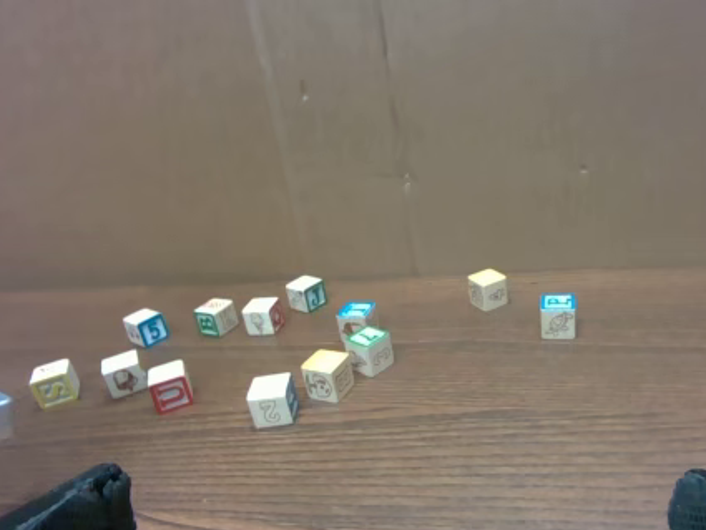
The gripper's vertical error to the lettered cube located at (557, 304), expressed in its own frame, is 5.2 in down.
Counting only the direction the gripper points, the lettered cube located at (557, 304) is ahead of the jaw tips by 14.1 in.
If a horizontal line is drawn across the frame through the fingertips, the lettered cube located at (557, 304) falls above it.
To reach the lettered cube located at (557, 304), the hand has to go right.
